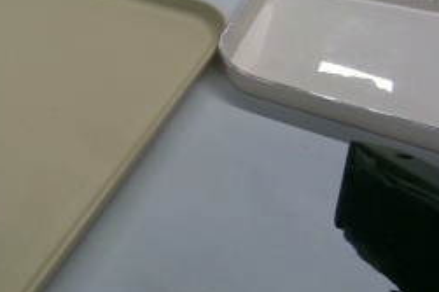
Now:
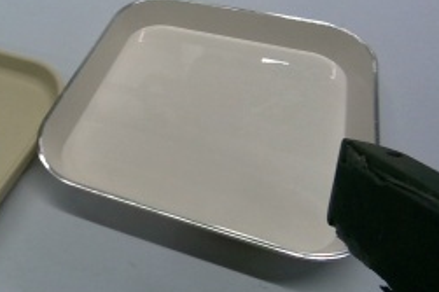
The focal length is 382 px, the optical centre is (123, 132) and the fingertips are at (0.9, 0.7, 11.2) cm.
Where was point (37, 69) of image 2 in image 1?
[201, 7]
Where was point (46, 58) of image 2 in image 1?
out of view
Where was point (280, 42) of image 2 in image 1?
[412, 4]
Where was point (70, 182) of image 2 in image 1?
[247, 74]
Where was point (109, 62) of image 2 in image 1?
[258, 9]
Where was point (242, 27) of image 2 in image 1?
out of view
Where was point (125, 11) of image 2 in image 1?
out of view
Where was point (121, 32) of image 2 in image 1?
out of view
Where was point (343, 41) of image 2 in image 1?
out of view
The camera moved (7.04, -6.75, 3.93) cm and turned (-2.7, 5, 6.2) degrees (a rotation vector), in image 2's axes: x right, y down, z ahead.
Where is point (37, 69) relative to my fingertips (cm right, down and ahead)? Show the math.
Match in image 1: (201, 7)
Lens distortion: small
With the camera's turn undone = (201, 7) rotated by (2.7, -5, -6.2) degrees = (153, -18)
Shift in x = 153 - 37 = 116 px
Pixels from centre = 153 - 123 = 30 px
Depth = (focal length × move right - pixels from centre × move ahead) / shift = (382 × 7.04 - 30 × 3.93) / 116 = (2689.28 - 117.9) / 116 = 2571.38 / 116 = 22.2 cm
Right of the camera = (x - centre x) × depth / focal length = (37 - 123) × 22.2 / 382 = -5.0 cm
Down from the camera = (y - centre y) × depth / focal length = (69 - 132) × 22.2 / 382 = -3.7 cm
From the fingertips = (right, down, depth) - fingertips = (-5.0, -3.7, 22.2) - (0.9, 0.7, 11.2) = (-5.9, -4.4, 11.0) cm
Would the fingertips close on that exact spot? no
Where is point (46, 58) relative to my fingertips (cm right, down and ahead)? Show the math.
Match in image 1: out of view, so can't triangulate
Estimated depth ≈ 25.4 cm
Right of the camera = (x - centre x) × depth / focal length = (46 - 123) × 25.4 / 382 = -5.1 cm
Down from the camera = (y - centre y) × depth / focal length = (58 - 132) × 25.4 / 382 = -4.9 cm
From the fingertips = (right, down, depth) - fingertips = (-5.1, -4.9, 25.4) - (0.9, 0.7, 11.2) = (-6.0, -5.6, 14.2) cm
Would the fingertips close on that exact spot? no
